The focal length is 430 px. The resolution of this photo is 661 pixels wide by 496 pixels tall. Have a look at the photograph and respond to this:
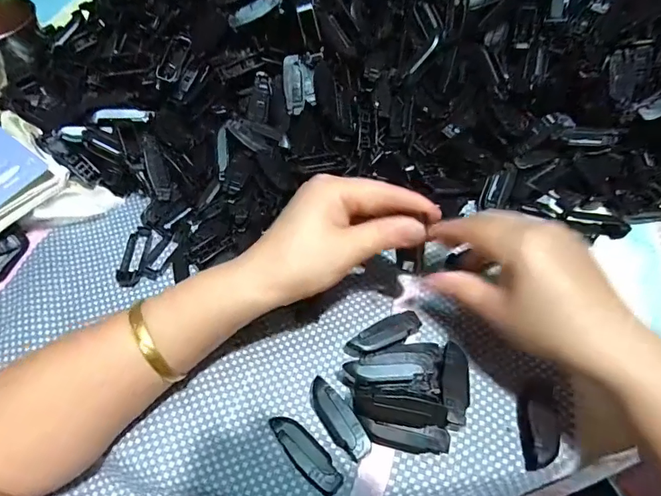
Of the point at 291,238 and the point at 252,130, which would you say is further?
the point at 252,130

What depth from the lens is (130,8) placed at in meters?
0.38

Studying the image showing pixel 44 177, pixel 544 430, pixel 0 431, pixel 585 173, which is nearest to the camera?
pixel 0 431

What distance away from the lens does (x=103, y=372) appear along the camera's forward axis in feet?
0.80

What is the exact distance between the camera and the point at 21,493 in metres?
0.22

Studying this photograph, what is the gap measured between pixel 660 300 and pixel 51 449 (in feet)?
1.40

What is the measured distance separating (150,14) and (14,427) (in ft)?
1.12

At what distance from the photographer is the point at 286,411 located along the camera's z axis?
28.8 centimetres

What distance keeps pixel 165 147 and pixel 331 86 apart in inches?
6.06

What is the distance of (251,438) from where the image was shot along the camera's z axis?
276 millimetres

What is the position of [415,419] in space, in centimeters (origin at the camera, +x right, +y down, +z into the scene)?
(5.1, 10.5, 27.1)

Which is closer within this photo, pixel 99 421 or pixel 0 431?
pixel 0 431

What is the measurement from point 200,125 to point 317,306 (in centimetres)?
18.9

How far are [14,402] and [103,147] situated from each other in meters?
0.23

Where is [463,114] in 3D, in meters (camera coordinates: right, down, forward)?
(0.113, -0.115, 0.383)

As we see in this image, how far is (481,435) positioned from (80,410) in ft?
0.81

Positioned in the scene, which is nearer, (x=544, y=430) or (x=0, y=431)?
(x=0, y=431)

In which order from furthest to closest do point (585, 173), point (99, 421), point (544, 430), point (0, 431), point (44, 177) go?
point (585, 173) → point (44, 177) → point (544, 430) → point (99, 421) → point (0, 431)

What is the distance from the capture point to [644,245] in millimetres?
382

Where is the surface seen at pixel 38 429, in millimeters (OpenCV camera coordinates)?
(-159, 99, 223)

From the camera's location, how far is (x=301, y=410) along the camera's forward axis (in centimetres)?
29.0

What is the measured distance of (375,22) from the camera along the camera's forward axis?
37.6 cm

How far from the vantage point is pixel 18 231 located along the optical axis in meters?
0.35
